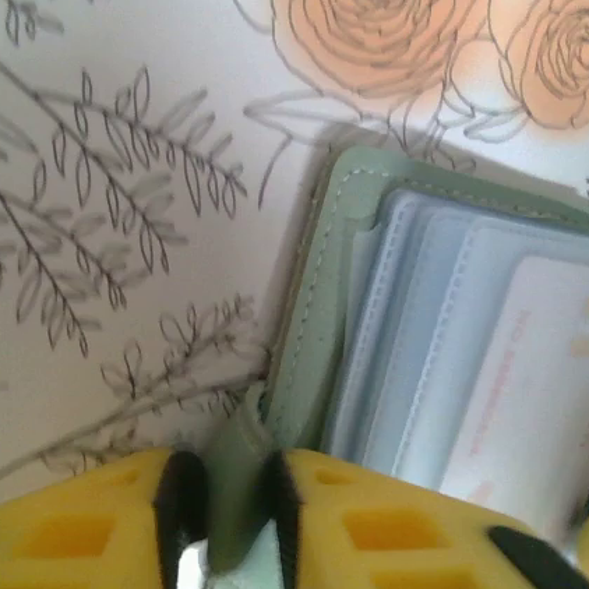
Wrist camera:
Prompt: How far do I need to slide sideways to line up with the white card at column 574, row 332, in cm? Just the number. Positive means right.
Response: 7

Prompt: if the hand moves 3 cm straight ahead, does it still fall short of the white card at column 574, row 332
Reply YES or NO.
Response: NO

